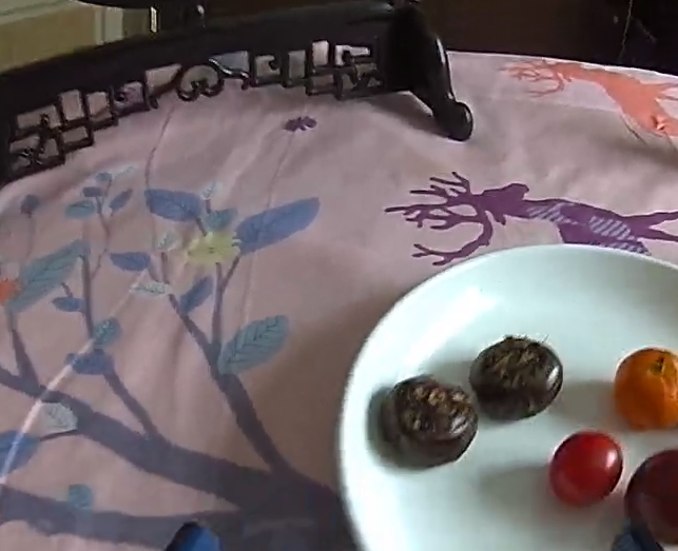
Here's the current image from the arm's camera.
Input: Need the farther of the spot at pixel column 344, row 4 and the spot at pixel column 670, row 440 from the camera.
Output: the spot at pixel column 344, row 4
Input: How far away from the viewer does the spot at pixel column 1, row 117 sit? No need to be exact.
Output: 413 millimetres
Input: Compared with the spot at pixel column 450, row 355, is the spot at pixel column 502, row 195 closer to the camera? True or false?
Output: false
